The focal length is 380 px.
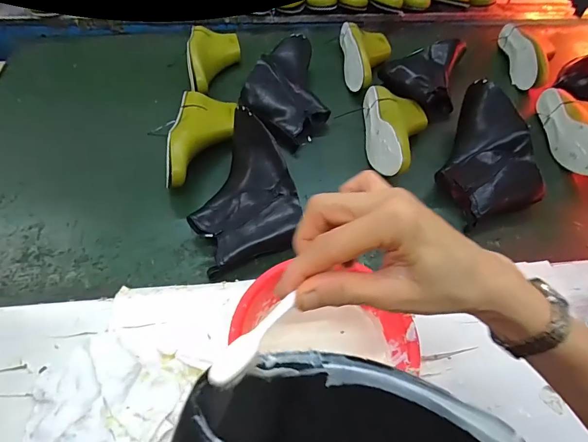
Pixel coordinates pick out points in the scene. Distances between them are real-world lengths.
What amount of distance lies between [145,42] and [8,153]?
1.404 feet

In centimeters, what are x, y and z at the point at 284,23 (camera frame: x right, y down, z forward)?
(-2.5, -51.2, 98.8)

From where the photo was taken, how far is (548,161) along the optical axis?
0.74 metres

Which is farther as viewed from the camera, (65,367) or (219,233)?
(219,233)

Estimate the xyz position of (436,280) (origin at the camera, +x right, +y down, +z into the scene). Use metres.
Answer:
(0.084, 0.035, 0.224)

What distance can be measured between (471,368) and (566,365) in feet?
0.73

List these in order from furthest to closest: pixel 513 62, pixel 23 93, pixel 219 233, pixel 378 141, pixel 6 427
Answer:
pixel 513 62, pixel 23 93, pixel 378 141, pixel 219 233, pixel 6 427

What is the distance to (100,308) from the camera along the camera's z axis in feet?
1.55

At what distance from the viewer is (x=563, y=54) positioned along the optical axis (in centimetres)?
107.7

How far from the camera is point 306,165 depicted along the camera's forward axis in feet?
2.32

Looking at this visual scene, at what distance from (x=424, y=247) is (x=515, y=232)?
490mm

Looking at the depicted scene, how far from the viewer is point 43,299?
520mm

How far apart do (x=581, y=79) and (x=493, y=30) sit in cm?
32.3

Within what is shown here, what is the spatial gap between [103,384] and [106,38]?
854mm

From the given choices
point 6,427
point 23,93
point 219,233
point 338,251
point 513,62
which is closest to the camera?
point 338,251

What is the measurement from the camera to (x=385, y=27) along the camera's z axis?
1.01 metres

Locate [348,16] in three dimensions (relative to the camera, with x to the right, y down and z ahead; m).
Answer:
(0.143, -0.537, 1.002)

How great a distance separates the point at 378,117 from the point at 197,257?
40.4 cm

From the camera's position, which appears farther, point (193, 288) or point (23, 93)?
point (23, 93)

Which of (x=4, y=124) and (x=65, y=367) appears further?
(x=4, y=124)

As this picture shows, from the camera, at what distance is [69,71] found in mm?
862

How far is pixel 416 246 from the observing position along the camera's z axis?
0.724 ft

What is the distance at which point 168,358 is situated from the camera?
43.6cm
